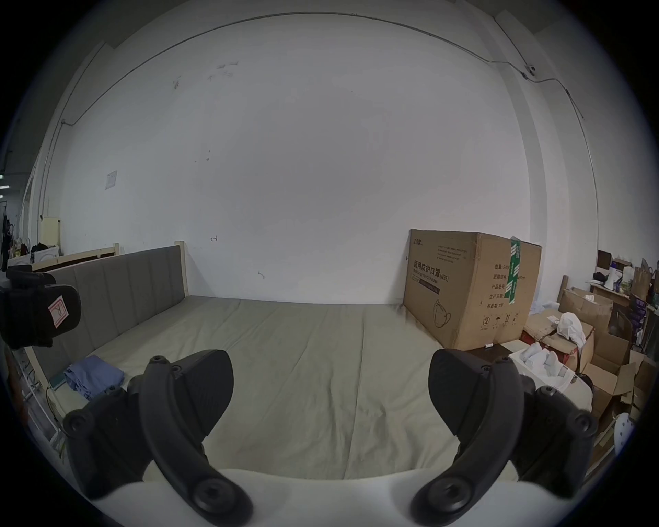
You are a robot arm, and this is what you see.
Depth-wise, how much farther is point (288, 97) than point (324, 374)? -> ~40.2 cm
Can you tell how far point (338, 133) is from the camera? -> ~102.7 cm
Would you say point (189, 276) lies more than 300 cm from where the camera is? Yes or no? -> no
